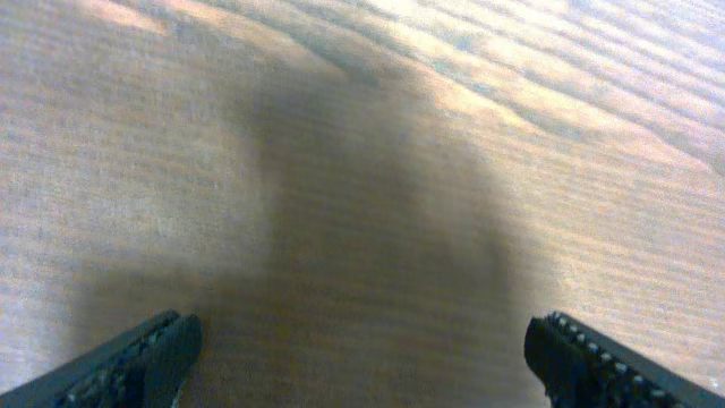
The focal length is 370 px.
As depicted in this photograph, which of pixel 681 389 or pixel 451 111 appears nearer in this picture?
pixel 681 389

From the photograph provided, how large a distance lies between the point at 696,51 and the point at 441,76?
13.9 centimetres

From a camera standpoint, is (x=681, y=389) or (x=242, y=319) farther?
(x=242, y=319)

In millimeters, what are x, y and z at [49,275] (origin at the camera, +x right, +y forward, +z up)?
(-84, 97, -19)

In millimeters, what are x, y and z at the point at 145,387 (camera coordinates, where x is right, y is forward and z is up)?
(-49, 81, -41)

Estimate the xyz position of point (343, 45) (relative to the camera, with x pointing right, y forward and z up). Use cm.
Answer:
(-0.8, 13.6, 5.9)

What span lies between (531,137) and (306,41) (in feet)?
0.304

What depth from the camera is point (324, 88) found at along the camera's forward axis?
0.426 ft

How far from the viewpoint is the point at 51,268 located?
0.098m

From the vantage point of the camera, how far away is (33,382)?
0.060m

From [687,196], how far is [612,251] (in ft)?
0.160

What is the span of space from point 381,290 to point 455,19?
0.114m

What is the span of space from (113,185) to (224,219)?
3.3 centimetres

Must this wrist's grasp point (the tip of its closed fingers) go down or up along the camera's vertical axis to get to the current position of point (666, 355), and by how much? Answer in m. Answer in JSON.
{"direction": "down", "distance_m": 0.019}

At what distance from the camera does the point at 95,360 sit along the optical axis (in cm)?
6.7

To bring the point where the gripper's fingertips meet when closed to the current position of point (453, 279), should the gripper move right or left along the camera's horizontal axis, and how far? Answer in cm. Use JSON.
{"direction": "right", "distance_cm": 3.0}

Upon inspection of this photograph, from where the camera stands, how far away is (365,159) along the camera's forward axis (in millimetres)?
125

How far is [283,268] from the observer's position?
4.32 inches

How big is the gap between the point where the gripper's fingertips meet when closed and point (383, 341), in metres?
0.018

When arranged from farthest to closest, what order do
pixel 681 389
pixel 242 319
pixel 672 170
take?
pixel 672 170
pixel 242 319
pixel 681 389

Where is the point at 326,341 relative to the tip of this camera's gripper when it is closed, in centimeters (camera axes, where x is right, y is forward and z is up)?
(-1.0, 1.1, -0.6)

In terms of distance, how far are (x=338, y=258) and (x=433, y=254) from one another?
31 mm

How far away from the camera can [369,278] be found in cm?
11.4

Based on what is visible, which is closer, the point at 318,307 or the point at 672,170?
the point at 318,307

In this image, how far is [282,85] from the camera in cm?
12.7

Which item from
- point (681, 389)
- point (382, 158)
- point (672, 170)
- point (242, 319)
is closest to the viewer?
point (681, 389)

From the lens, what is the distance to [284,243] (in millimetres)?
112
